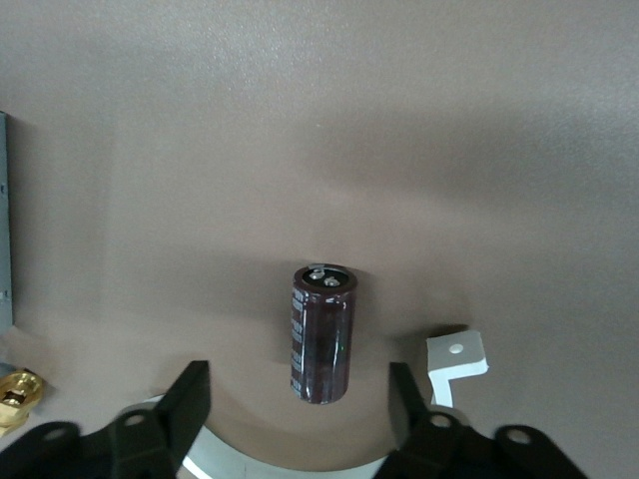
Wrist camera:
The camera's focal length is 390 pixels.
### Suppose I flip the picture like a mirror. Where does the dark cylindrical capacitor land relative to the white curved clip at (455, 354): right or left?
right

### After mirroring the image left-to-right, would the dark cylindrical capacitor sit to the right or left of the white curved clip?
right

